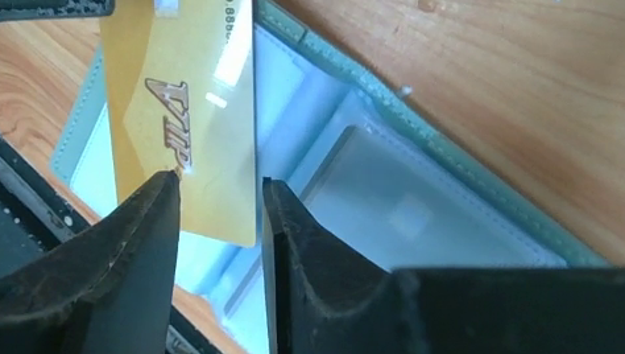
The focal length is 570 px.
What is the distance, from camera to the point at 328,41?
15.5cm

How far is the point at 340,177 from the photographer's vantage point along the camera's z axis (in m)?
0.154

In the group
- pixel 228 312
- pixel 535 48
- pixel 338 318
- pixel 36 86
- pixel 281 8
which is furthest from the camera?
pixel 36 86

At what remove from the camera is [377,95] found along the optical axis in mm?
150

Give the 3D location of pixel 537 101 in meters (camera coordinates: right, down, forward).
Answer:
(0.051, -0.018, 0.136)

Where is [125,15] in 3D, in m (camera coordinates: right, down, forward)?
(-0.056, -0.049, 0.162)

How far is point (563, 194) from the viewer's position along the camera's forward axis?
0.140 meters

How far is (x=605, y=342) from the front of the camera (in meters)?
0.034

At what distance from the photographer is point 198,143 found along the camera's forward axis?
17.0cm

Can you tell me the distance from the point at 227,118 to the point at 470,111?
66mm

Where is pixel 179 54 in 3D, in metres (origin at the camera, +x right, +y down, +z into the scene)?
(-0.039, -0.036, 0.160)

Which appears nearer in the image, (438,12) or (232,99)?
(438,12)

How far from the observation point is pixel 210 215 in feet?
0.582

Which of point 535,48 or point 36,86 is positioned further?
point 36,86

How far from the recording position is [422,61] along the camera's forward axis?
0.477ft

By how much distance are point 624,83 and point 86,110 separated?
6.15 inches

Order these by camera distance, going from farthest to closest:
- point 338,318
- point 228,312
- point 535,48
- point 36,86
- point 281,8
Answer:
1. point 36,86
2. point 228,312
3. point 281,8
4. point 535,48
5. point 338,318

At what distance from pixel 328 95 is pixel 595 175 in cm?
6.4

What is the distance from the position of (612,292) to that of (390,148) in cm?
10.9

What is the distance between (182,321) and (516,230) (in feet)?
0.494

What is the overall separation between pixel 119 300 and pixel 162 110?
0.099 metres

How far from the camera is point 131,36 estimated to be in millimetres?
164

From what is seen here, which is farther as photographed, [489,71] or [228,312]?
[228,312]
